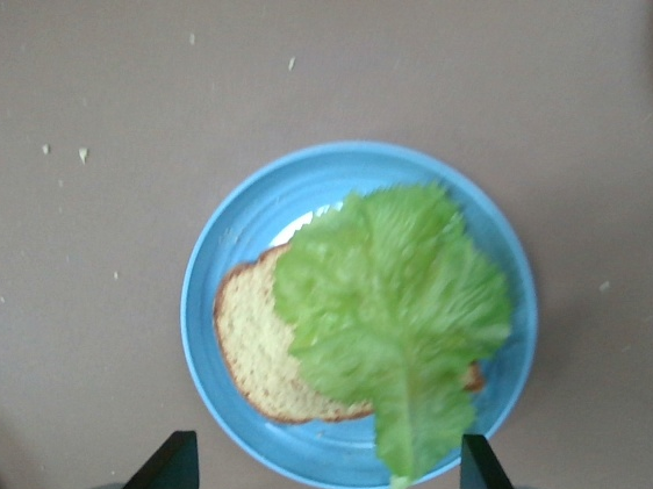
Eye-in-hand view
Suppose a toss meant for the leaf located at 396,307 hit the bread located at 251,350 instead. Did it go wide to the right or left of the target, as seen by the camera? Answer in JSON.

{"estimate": "left"}

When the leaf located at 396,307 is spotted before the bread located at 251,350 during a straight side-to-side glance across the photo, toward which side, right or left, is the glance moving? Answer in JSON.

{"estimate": "left"}

